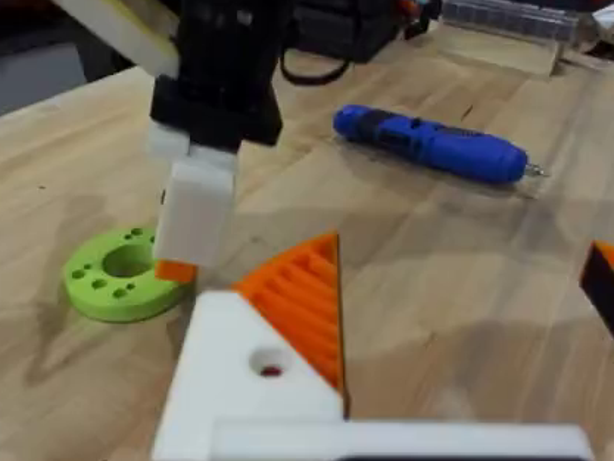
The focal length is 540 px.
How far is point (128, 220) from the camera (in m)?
0.461
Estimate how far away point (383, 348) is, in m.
0.367
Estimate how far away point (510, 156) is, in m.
0.517
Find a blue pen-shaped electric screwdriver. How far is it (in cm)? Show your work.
Position in the image: (463, 152)
Edge pixels: (335, 120), (545, 173)
Size in the image = sqrt((545 - 335)**2 + (173 - 120)**2) = 217 px
Physical size ~ 23.1 cm
Distance = focal length * physical size / size in the image = 540 * 23.1 / 217 = 57.5 cm
